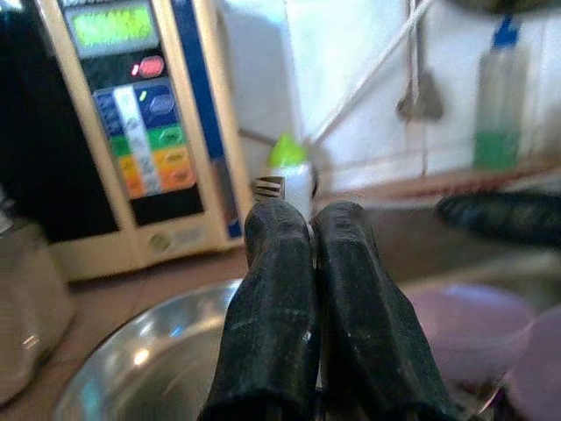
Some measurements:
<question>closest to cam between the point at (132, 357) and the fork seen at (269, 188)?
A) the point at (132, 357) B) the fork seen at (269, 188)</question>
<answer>A)</answer>
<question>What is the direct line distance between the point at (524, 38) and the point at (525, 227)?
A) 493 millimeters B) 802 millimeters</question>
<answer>A)</answer>
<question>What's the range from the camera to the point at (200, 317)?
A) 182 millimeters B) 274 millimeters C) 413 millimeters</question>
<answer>B)</answer>
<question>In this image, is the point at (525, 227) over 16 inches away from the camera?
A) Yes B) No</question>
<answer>B)</answer>
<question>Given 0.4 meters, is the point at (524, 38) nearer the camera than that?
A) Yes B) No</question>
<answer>B)</answer>
